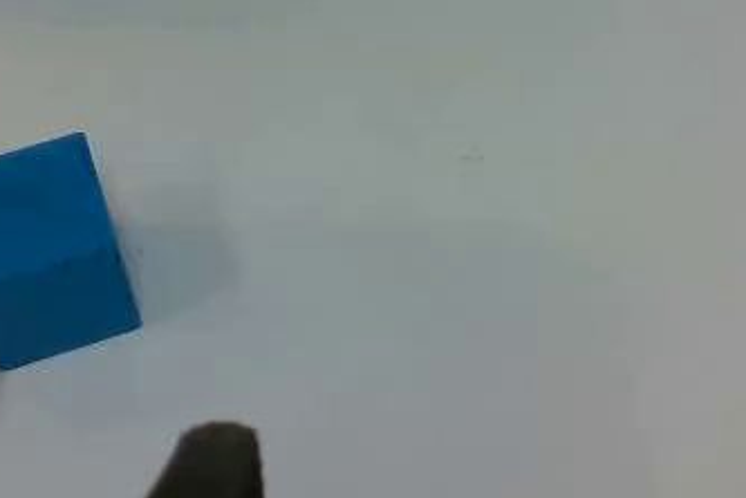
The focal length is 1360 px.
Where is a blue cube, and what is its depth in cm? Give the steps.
Position in the image: (39, 252)
Edge pixels: (5, 154), (65, 351)
Size in pixels = √((65 - 5)² + (351 - 154)²) = 206 px
Physical size ≈ 6.7 cm
Distance from the camera = focal length × physical size / size in pixels = 1360 × 6.7 / 206 = 44.2 cm
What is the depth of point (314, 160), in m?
0.494
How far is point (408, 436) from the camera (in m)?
0.420
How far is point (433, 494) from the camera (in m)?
0.408
